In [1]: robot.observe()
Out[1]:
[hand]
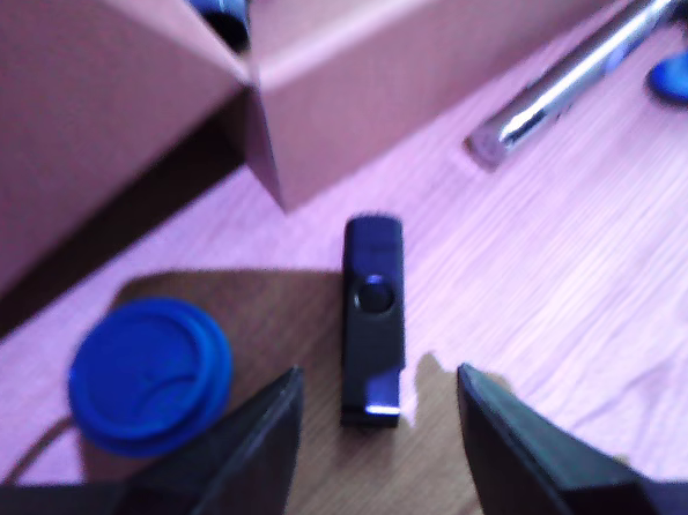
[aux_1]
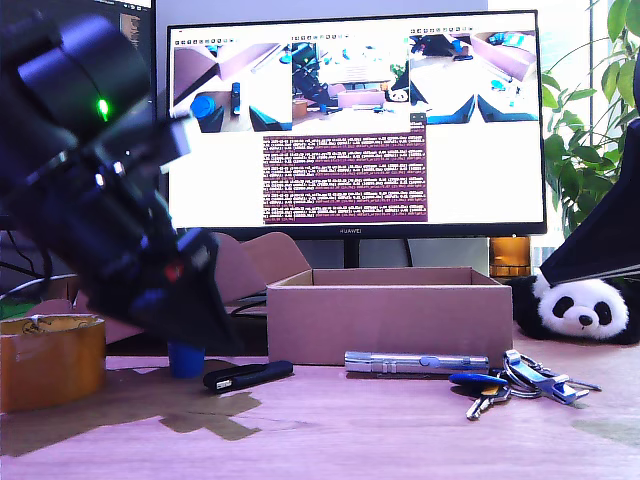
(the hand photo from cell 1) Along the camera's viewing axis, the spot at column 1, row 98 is 9.5cm out.
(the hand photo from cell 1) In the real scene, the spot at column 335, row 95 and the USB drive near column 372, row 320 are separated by 6.7cm, point to point.
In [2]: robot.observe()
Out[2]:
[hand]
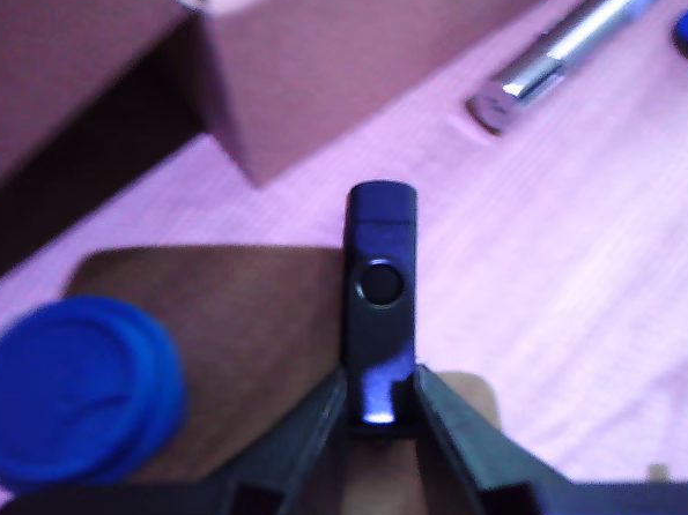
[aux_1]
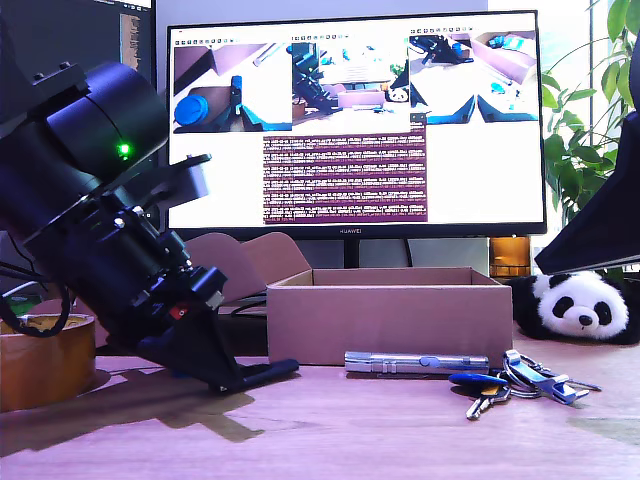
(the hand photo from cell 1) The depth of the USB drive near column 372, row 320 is 16.0cm.
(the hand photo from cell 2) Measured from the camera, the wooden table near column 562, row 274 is 15.2cm away.
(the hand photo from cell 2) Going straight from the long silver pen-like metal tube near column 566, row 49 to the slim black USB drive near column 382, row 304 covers 9.9cm.
